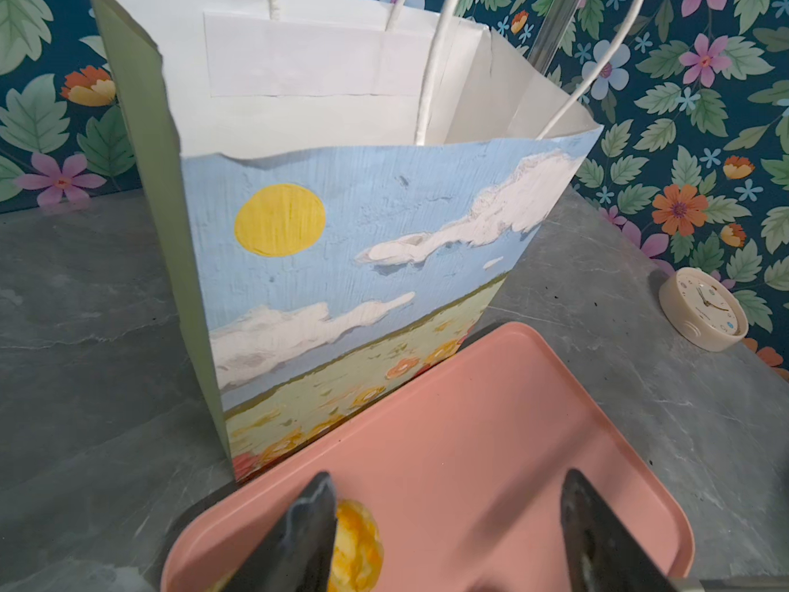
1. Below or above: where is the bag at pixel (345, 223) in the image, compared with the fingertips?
Above.
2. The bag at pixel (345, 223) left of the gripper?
Yes.
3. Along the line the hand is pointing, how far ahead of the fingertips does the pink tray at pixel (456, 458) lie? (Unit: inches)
7 inches.
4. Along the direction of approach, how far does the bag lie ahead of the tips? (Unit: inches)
3 inches.
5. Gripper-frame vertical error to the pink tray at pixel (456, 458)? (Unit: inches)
8 inches down.
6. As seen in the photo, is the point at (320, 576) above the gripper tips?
No.
